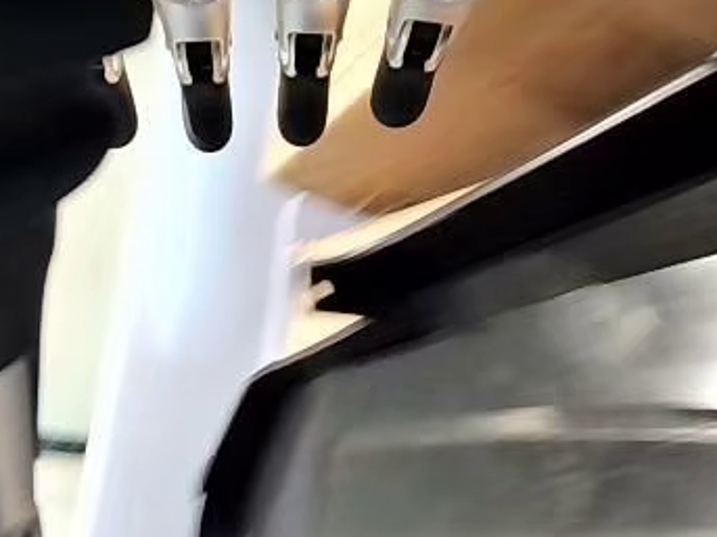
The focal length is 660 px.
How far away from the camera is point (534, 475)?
0.697 ft

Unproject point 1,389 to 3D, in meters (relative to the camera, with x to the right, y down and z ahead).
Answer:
(-0.037, 0.013, 0.064)

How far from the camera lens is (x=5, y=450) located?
0.224 feet

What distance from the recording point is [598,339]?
0.209 meters

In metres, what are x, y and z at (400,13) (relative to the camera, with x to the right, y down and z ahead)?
(0.008, -0.052, 0.137)

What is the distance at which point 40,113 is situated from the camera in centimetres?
5.4

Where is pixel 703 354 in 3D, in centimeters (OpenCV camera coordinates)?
(8.8, 2.2, 18.9)

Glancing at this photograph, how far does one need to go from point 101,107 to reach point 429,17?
3.49 inches

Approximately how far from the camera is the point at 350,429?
0.272 m

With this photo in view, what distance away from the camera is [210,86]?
155mm

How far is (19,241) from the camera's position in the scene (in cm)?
5.7

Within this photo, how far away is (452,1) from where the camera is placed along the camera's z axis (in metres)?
0.127

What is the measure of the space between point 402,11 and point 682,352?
0.121 metres

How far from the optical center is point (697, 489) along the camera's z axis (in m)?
0.181
